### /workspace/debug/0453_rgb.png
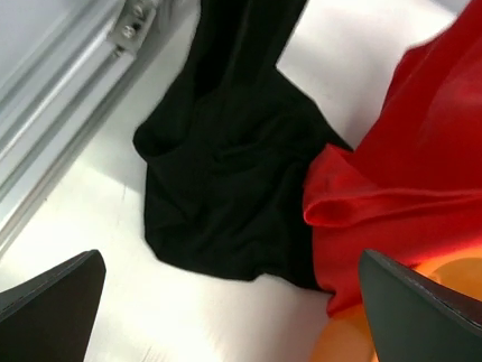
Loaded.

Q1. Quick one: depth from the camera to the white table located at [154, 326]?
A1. About 0.378 m from the camera.

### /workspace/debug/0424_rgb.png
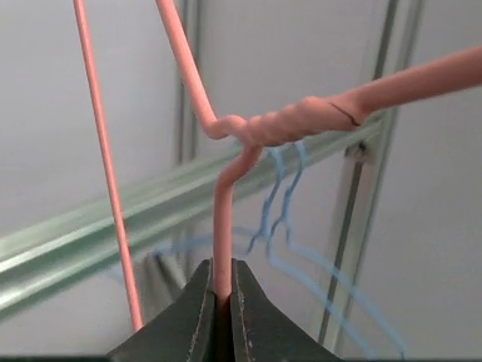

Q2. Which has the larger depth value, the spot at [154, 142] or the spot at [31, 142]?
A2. The spot at [154, 142], by depth.

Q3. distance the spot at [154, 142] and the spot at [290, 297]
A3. 0.335 m or so.

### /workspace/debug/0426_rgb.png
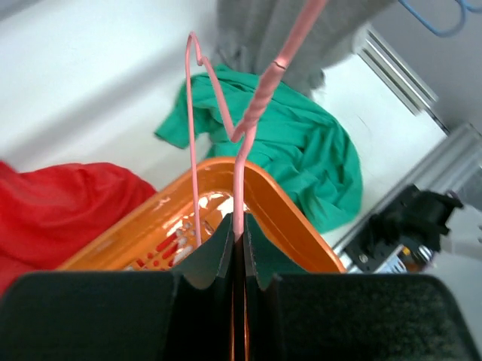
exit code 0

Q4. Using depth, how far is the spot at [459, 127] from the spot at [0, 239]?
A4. Best guess: 0.865 m.

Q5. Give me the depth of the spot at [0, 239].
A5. That's 0.410 m.

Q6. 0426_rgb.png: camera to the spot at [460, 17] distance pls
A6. Close to 0.520 m.

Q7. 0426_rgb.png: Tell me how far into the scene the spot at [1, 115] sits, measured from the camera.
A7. 0.497 m.

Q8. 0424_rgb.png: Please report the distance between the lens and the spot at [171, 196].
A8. I'd say 0.301 m.

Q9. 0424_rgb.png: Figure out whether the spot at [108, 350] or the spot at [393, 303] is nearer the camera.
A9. The spot at [393, 303], I think.

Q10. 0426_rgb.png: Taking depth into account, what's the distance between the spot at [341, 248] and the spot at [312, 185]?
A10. Straight line: 0.147 m.

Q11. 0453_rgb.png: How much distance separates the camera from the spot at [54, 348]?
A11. I'd say 0.108 m.

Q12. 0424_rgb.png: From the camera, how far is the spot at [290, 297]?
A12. 0.779 m from the camera.

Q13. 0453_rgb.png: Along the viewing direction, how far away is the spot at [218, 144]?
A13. Roughly 0.440 m from the viewpoint.

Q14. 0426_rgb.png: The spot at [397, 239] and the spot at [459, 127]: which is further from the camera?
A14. The spot at [459, 127] is deeper.

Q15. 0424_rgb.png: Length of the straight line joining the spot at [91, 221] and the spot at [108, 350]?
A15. ~0.686 m

